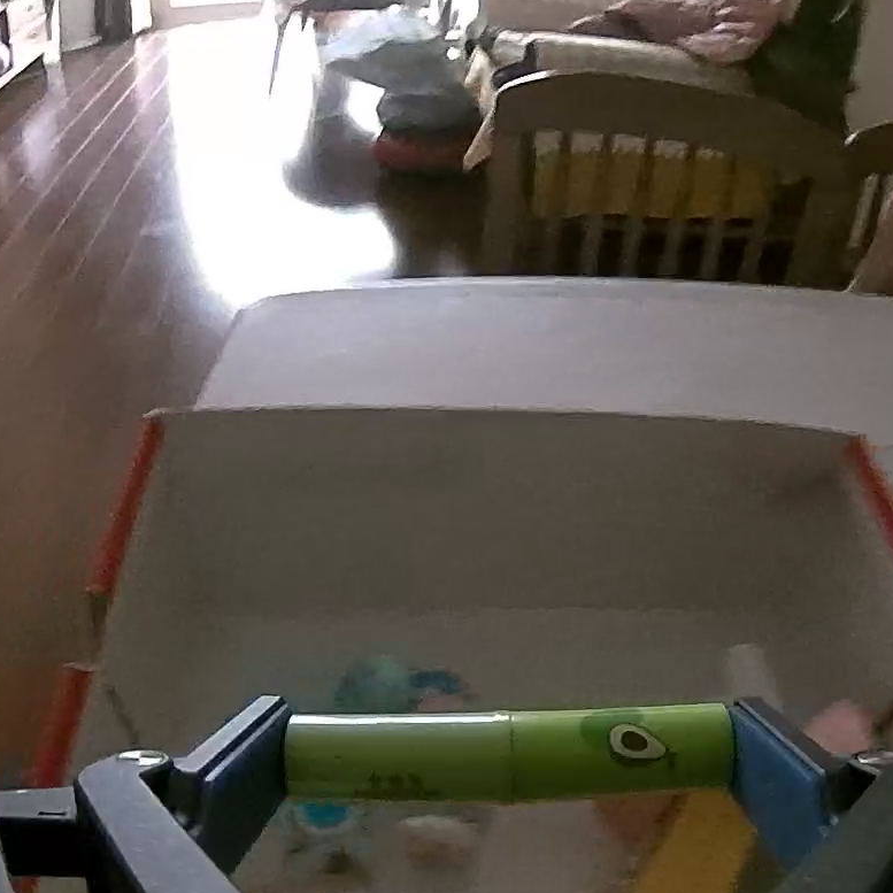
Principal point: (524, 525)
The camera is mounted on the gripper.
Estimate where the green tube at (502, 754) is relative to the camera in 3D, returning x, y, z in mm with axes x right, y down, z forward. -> (-2, 42, 146)
